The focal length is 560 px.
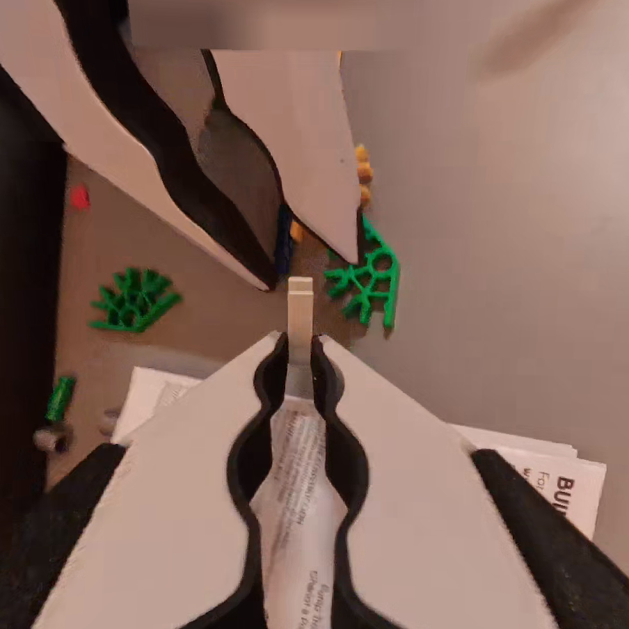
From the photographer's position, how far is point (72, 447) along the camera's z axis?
0.21 m

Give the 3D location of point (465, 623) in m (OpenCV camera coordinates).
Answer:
(0.018, 0.037, 0.062)

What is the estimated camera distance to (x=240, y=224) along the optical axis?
0.16 metres

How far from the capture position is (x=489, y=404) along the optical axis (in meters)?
0.16

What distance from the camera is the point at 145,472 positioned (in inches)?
3.38

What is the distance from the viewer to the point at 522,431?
0.510 feet

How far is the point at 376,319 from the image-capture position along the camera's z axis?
0.582ft

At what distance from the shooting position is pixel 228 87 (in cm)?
12.4

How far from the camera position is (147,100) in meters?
0.15

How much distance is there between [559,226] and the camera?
16.6 centimetres
